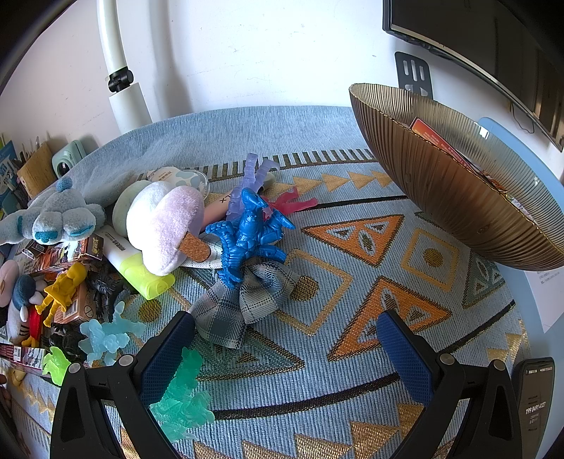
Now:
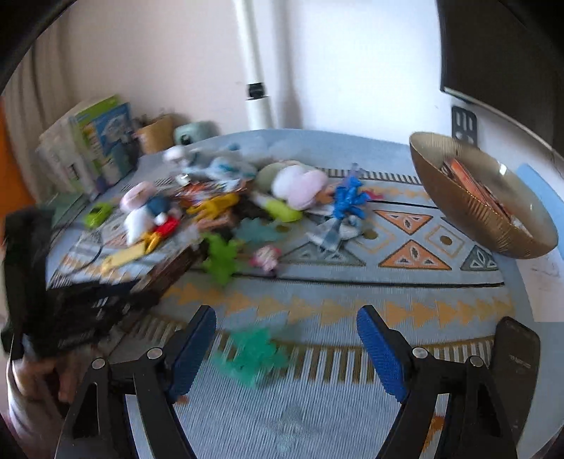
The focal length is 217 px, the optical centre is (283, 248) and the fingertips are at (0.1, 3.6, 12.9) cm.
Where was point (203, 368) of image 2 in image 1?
out of view
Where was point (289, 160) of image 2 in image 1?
[161, 169]
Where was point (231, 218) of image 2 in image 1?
[83, 304]
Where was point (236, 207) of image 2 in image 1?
[89, 281]
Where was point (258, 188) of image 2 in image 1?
[115, 232]
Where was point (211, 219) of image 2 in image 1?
[65, 310]
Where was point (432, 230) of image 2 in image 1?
[409, 244]
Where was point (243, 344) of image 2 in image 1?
out of view
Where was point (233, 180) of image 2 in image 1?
[73, 242]
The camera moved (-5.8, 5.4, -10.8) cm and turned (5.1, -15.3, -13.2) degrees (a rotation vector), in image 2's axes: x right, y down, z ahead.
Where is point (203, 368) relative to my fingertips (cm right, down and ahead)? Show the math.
In image 1: out of view, so can't triangulate
Depth ~ 14.3 cm
Right of the camera ~ -6.3 cm
Down from the camera ~ 9.4 cm
From the fingertips = (right, down, depth) - fingertips = (-6.3, 9.4, 14.3) - (0.1, 3.6, 12.9) = (-6.4, 5.8, 1.4) cm
Between the fingers? no
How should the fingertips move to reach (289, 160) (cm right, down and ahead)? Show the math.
In image 1: (161, 169)
Lens distortion: too large to triangulate
Depth ~ 31.2 cm
Right of the camera ~ 0.9 cm
Down from the camera ~ -13.3 cm
From the fingertips = (right, down, depth) - fingertips = (0.9, -13.3, 31.2) - (0.1, 3.6, 12.9) = (0.8, -16.9, 18.3) cm
Between the fingers? no
